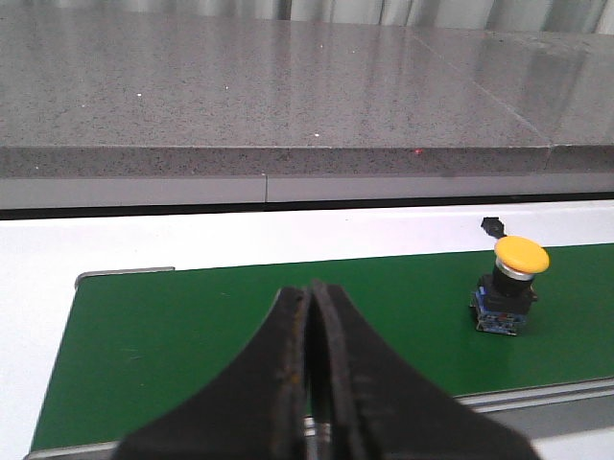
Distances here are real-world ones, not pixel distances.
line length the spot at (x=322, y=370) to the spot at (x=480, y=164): 57.7 centimetres
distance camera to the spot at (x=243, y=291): 39.7 centimetres
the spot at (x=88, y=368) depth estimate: 32.4 centimetres
